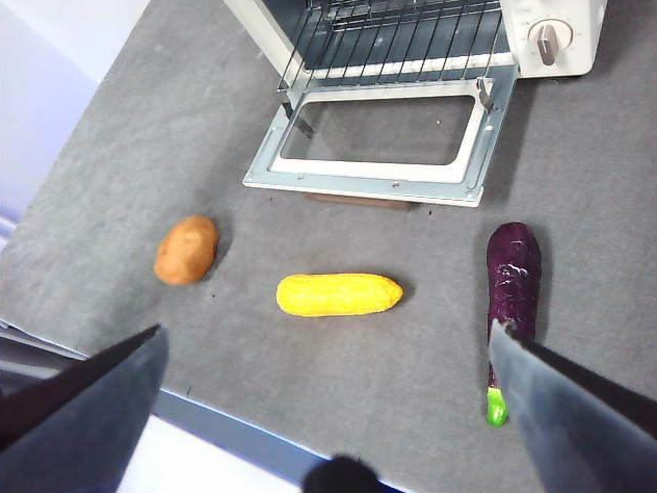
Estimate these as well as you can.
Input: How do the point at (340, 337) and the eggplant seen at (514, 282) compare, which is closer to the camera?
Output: the eggplant seen at (514, 282)
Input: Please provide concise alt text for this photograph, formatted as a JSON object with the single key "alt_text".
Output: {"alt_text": "Robot gripper's view of a grey tabletop with several food items in front of an open toaster oven."}
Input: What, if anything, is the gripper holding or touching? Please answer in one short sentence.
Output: The gripper does not appear to be holding anything.
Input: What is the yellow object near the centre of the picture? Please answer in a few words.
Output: An ear of corn, possibly a toy.
